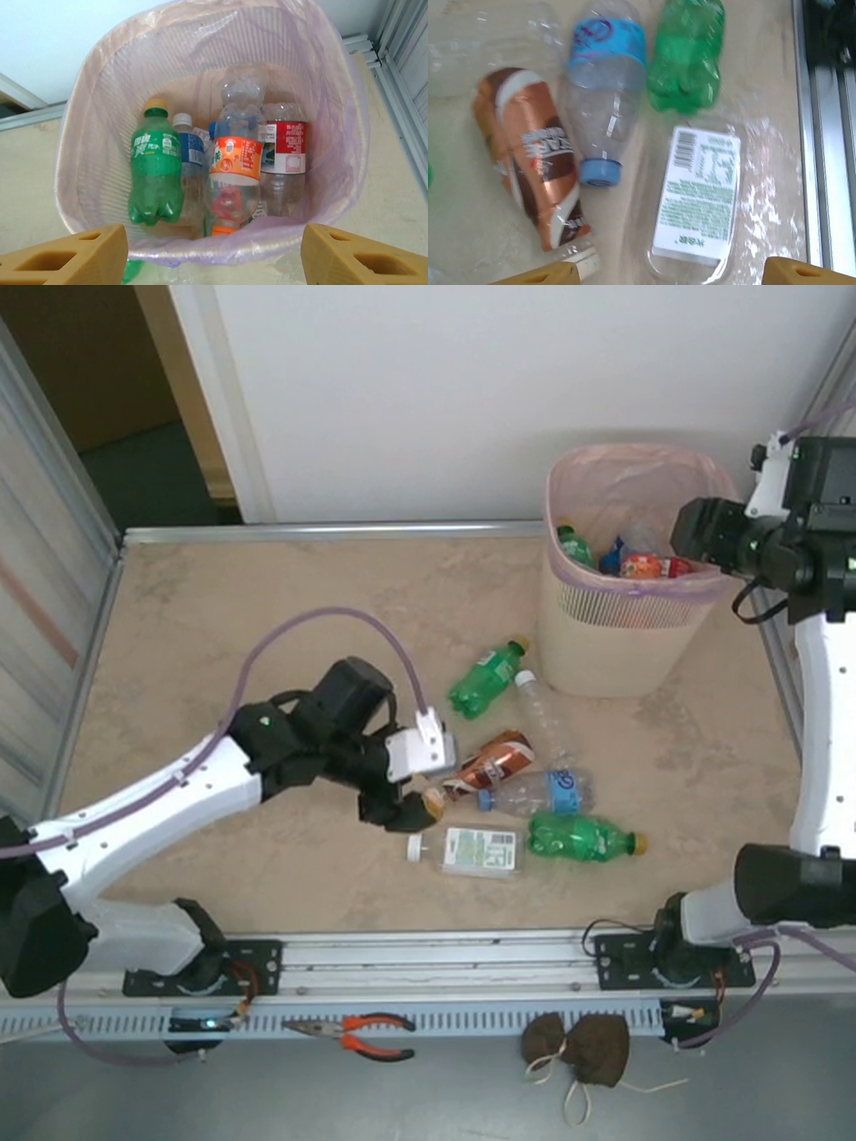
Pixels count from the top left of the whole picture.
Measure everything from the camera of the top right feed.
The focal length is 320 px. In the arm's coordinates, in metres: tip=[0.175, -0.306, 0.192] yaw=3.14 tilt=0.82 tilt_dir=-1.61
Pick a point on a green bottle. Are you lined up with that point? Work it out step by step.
Green bottle: at (685, 44)
Where the gripper would land if lowered vertically: (657, 274)
Error right in the image: about 0.019 m
Error up in the image: about 0.176 m
Image right, in the arm's axes = (cos(yaw), sin(yaw)) = (cos(3.14), sin(3.14)) = (-1.000, 0.002)
Image up, in the arm's axes = (-sin(yaw), cos(yaw)) = (-0.002, -1.000)
Move = error right * image right + error up * image up = 0.019 * (-1.000, 0.002) + 0.176 * (-0.002, -1.000) = (-0.019, -0.176) m
Goal = tip + move = (0.175, -0.306) + (-0.019, -0.176) = (0.156, -0.482) m
Distance to move = sqrt((-0.019)^2 + (-0.176)^2) = 0.177 m
Lined up (within 0.02 m)? 0.177 >= 0.02, so no
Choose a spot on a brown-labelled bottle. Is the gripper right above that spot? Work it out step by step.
Brown-labelled bottle: at (530, 158)
Where the gripper would land if lowered vertically: (657, 274)
Error right in the image: about -0.092 m
Error up in the image: about 0.076 m
Image right, in the arm's axes = (cos(yaw), sin(yaw)) = (cos(3.14), sin(3.14)) = (-1.000, 0.002)
Image up, in the arm's axes = (-sin(yaw), cos(yaw)) = (-0.002, -1.000)
Move = error right * image right + error up * image up = -0.092 * (-1.000, 0.002) + 0.076 * (-0.002, -1.000) = (0.092, -0.076) m
Goal = tip + move = (0.175, -0.306) + (0.092, -0.076) = (0.267, -0.382) m
Distance to move = sqrt(0.092^2 + (-0.076)^2) = 0.119 m
Lined up (within 0.02 m)? 0.119 >= 0.02, so no
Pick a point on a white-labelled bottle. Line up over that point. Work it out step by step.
White-labelled bottle: at (698, 199)
Where the gripper would land if lowered vertically: (657, 274)
Error right in the image: about 0.027 m
Error up in the image: about 0.052 m
Image right, in the arm's axes = (cos(yaw), sin(yaw)) = (cos(3.14), sin(3.14)) = (-1.000, 0.002)
Image up, in the arm's axes = (-sin(yaw), cos(yaw)) = (-0.002, -1.000)
Move = error right * image right + error up * image up = 0.027 * (-1.000, 0.002) + 0.052 * (-0.002, -1.000) = (-0.027, -0.052) m
Goal = tip + move = (0.175, -0.306) + (-0.027, -0.052) = (0.148, -0.358) m
Distance to move = sqrt((-0.027)^2 + (-0.052)^2) = 0.059 m
Lined up before the move (within 0.02 m)? 0.059 >= 0.02, so no
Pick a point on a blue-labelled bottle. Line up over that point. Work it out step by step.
Blue-labelled bottle: at (604, 83)
Where the gripper would land if lowered vertically: (657, 274)
Error right in the image: about -0.048 m
Error up in the image: about 0.148 m
Image right, in the arm's axes = (cos(yaw), sin(yaw)) = (cos(3.14), sin(3.14)) = (-1.000, 0.002)
Image up, in the arm's axes = (-sin(yaw), cos(yaw)) = (-0.002, -1.000)
Move = error right * image right + error up * image up = -0.048 * (-1.000, 0.002) + 0.148 * (-0.002, -1.000) = (0.048, -0.148) m
Goal = tip + move = (0.175, -0.306) + (0.048, -0.148) = (0.223, -0.454) m
Distance to move = sqrt(0.048^2 + (-0.148)^2) = 0.156 m
Lined up before the move (within 0.02 m)? 0.156 >= 0.02, so no
